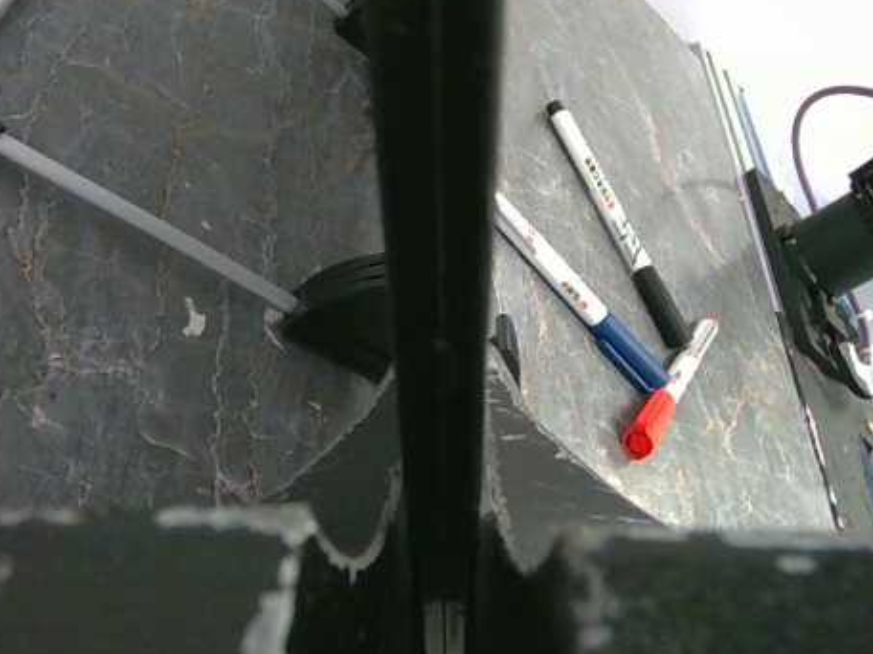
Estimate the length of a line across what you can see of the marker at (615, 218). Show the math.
Physical span ≈ 14.0 cm
Opposite edges: (554, 102), (683, 347)
Span in pixels = sqrt((683 - 554)^2 + (347 - 102)^2) = 277 px
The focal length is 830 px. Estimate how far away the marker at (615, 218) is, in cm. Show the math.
Distance from the camera = focal length * physical span / span in pixels = 830 * 14.0 / 277 = 41.9 cm
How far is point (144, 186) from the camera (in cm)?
21.3
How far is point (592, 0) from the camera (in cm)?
62.4
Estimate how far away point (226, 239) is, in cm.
22.4
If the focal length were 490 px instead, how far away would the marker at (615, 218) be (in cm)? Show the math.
Distance from the camera = focal length * physical span / span in pixels = 490 * 14.0 / 277 = 24.8 cm
